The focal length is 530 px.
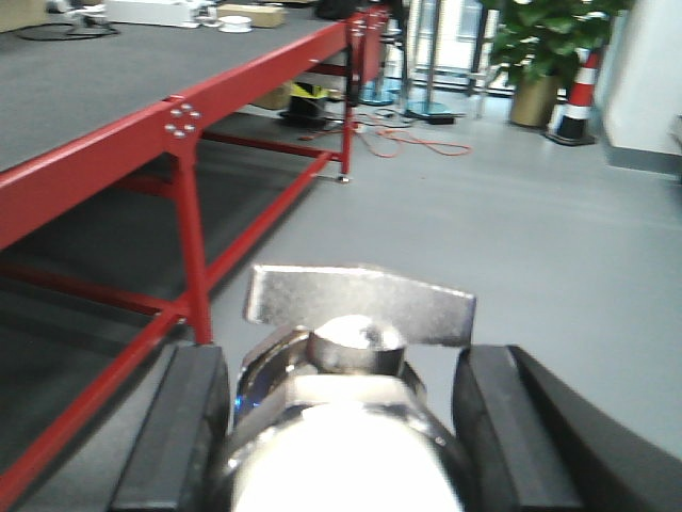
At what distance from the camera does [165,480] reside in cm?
8.4

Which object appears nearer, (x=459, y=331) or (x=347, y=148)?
(x=459, y=331)

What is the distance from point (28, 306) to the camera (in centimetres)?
180.7

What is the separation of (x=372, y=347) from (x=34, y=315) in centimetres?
194.9

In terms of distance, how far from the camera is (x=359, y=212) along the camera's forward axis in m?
2.438

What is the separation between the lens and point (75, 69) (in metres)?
1.455

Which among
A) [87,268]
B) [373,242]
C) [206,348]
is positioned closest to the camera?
[206,348]

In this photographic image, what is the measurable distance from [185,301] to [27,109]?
0.692m

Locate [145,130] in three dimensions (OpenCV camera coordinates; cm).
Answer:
(-41.8, -23.3, 114.5)

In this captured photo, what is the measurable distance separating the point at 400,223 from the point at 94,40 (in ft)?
4.479

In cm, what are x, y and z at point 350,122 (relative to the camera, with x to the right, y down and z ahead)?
(4.6, -57.0, 257.9)

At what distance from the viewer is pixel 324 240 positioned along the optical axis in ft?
7.310

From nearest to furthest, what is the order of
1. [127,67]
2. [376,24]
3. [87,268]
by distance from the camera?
[127,67], [87,268], [376,24]

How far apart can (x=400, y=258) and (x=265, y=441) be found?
203.1cm

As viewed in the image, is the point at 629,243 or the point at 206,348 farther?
the point at 629,243

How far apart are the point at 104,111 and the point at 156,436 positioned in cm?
118.3

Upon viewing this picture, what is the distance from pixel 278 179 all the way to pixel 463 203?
918 mm

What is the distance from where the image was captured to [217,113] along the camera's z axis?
4.549ft

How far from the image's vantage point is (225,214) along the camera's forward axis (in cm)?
236.2

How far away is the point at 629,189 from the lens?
8.766 feet

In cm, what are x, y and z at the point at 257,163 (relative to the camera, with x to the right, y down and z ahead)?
(-44.8, -40.9, 286.4)

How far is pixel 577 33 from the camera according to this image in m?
3.023

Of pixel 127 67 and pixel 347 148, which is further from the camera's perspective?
pixel 347 148
